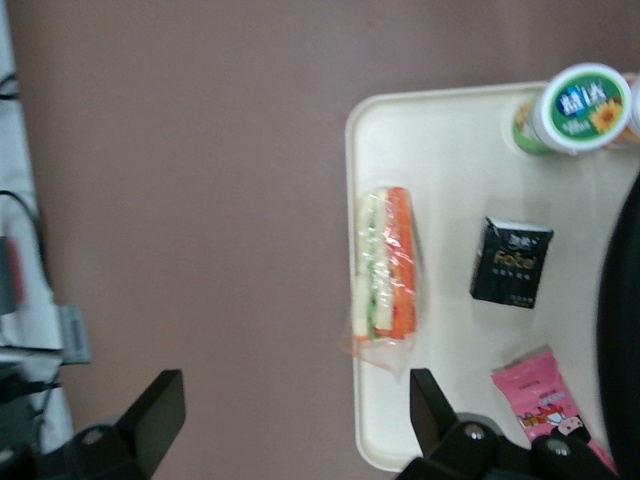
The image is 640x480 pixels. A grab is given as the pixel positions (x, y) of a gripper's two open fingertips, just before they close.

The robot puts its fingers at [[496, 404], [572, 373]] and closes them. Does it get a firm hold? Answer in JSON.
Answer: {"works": true}

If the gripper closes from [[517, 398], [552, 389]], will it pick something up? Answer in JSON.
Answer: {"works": false, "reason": "too_narrow"}

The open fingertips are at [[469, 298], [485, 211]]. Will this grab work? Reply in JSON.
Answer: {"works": true}

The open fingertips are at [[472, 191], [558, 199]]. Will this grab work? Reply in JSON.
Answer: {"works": false, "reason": "misses"}

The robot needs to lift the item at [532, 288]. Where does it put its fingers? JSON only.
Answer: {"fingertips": [[463, 252], [547, 268]]}

